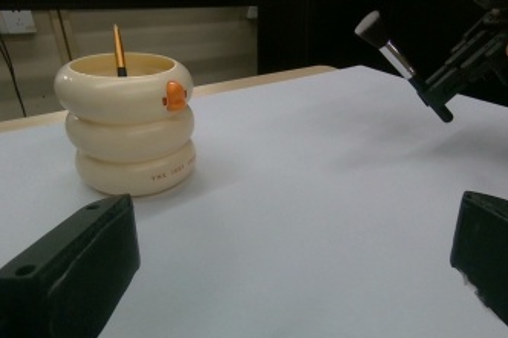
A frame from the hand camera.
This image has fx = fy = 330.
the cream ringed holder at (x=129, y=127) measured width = 10 cm.
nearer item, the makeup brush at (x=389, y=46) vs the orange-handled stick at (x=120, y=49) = The orange-handled stick.
